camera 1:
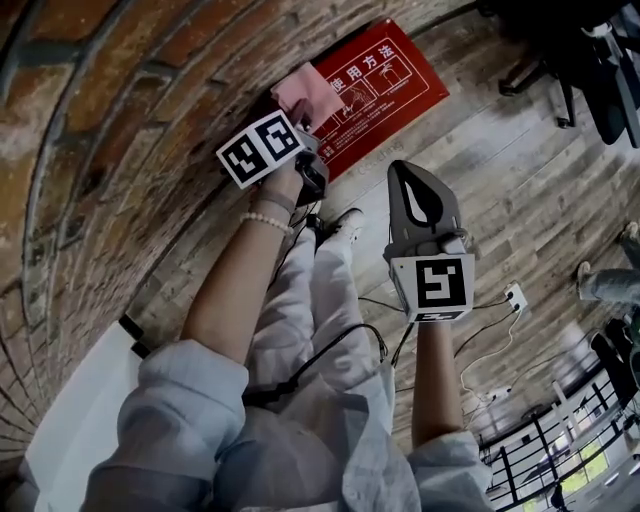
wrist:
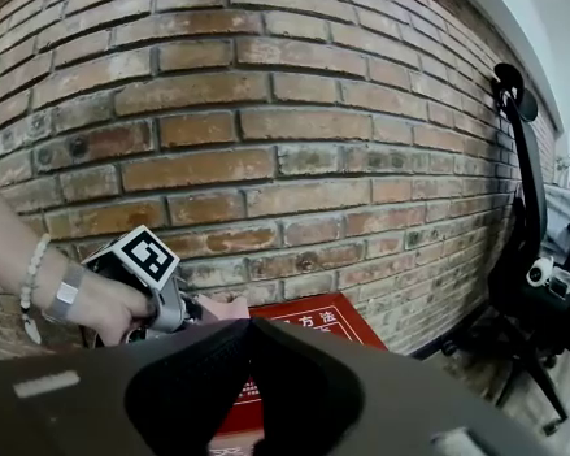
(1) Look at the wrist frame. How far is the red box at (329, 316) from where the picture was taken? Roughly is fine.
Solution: About 33 cm from the camera.
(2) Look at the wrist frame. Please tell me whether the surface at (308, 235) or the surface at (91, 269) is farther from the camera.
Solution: The surface at (308, 235), it's more distant.
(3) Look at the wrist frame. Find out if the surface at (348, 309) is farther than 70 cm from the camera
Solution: No
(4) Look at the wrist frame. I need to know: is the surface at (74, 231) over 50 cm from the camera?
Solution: No
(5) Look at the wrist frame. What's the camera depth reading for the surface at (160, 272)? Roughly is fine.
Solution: The camera is 18 cm from the surface at (160, 272).
